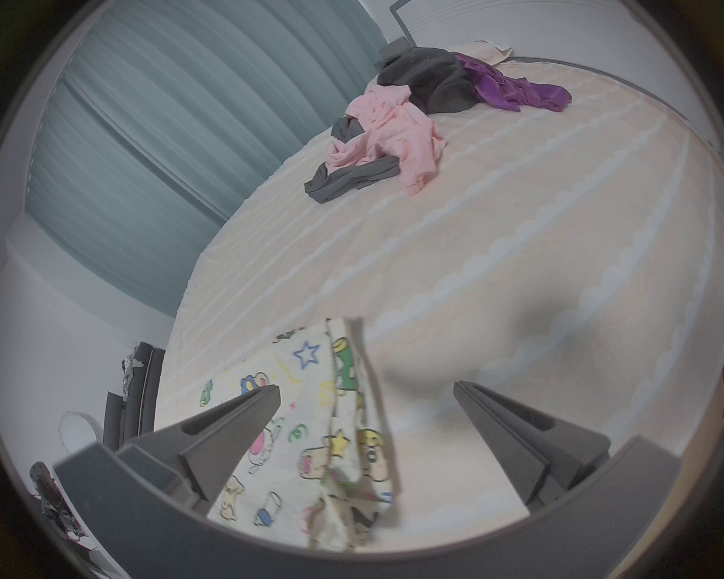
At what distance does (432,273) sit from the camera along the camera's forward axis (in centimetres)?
16.7

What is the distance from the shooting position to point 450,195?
0.639 feet

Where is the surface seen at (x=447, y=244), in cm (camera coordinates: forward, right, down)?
(17.0, 8.0, -4.3)

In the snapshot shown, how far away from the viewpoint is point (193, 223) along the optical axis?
122.0 cm

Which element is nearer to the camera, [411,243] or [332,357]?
[332,357]

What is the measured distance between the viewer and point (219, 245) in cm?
80.8

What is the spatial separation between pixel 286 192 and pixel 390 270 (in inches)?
21.12

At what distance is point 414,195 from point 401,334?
17.4cm

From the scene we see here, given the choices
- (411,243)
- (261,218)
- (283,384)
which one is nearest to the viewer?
(283,384)

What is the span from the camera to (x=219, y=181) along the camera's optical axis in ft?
3.612

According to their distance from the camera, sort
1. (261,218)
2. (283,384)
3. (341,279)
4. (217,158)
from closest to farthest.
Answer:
(283,384) < (341,279) < (261,218) < (217,158)

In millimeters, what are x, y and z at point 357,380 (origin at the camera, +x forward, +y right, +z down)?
(144, -3, 70)

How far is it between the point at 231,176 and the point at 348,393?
1612mm

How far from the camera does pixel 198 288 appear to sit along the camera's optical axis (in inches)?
26.88

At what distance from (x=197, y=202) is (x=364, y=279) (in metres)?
1.687

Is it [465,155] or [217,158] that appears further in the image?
[217,158]

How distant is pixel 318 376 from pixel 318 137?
3.516 feet

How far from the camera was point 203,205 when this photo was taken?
1.165 m

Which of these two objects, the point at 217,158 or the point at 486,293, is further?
the point at 217,158

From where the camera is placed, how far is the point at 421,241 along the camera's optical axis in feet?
0.618

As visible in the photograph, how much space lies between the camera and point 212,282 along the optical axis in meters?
0.569

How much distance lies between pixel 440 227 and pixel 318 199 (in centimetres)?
26.3

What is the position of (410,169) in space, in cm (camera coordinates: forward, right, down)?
(21.9, 6.2, -15.3)
